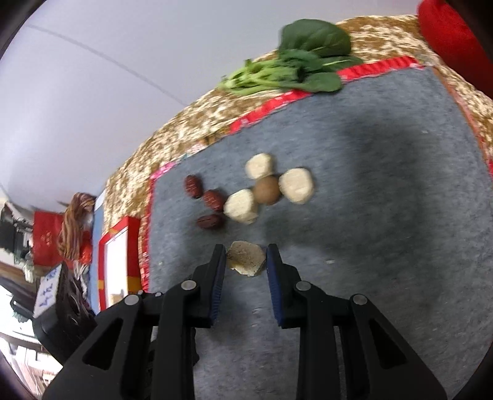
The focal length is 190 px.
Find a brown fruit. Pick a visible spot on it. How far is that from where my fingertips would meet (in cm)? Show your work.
Where the fingertips would meet: pixel (245, 255), depth ≈ 12.9 cm
Brown fruit: pixel (194, 189), depth ≈ 21.0 cm
Ahead = object depth - fingertip depth = 21.0 - 12.9 = 8.1 cm
Right of the fingertips ≈ -5.8 cm
Down from the fingertips ≈ -5.2 cm
Total distance = sqrt(ahead^2 + right^2 + down^2) = sqrt(8.1^2 + (-5.8)^2 + (-5.2)^2) = 11.2 cm
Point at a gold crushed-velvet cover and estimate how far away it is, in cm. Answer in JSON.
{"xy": [127, 195], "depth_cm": 37.5}
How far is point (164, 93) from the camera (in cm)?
28.0
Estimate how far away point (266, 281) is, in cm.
15.2
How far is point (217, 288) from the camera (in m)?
0.086
